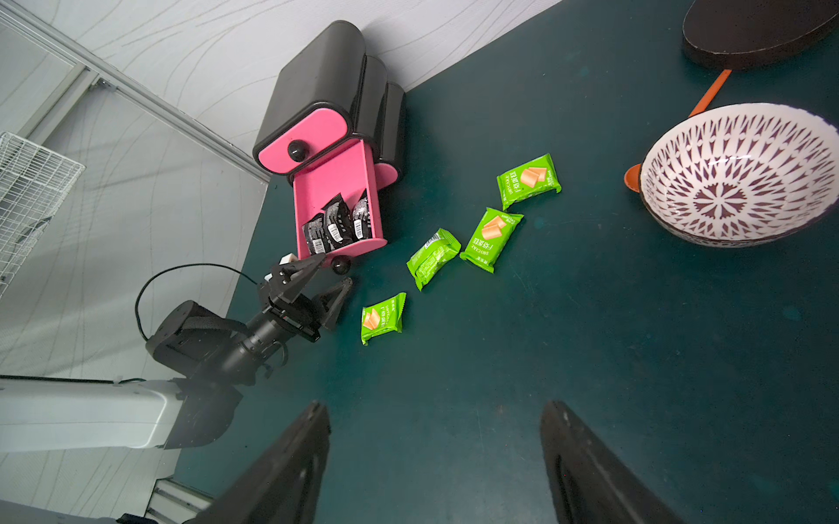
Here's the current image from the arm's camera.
<question>Homework: in the wrist camera image, how far above or below the gripper axis is the patterned white bowl seen at column 738, row 180 in centimeters? No need to be exact.</question>
<answer>up by 3</answer>
<question>Looking at the gripper, is the black packet seen at column 336, row 210 off to its left or its right?</question>
<answer>left</answer>
<question>How far does the hand have to reach forward to get level with the patterned white bowl seen at column 738, row 180 in centimeters? No need to be exact. Digits only.</question>
<answer>19</answer>
<question>What direction, left or right, puts the gripper in line with the patterned white bowl seen at column 738, row 180?</question>
<answer>right</answer>
<question>How far to go forward till I'm level with the black packet seen at column 336, row 210 in centimeters? No need to be exact. Digits only.</question>
<answer>37</answer>
